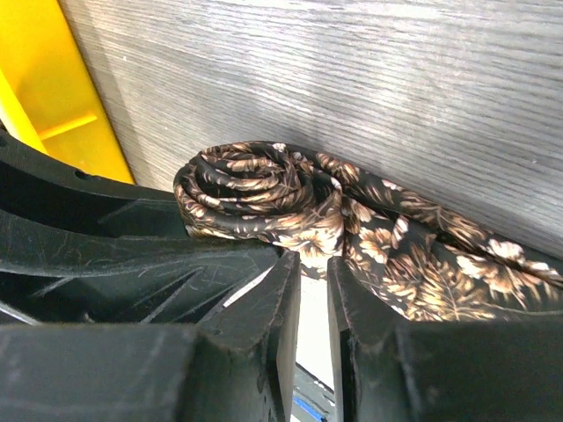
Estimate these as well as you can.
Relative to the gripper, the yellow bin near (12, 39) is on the left.
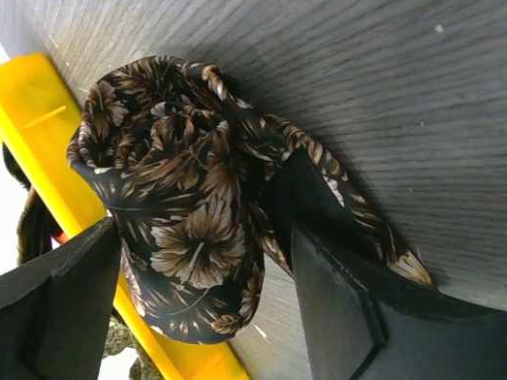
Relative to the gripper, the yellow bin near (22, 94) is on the left.
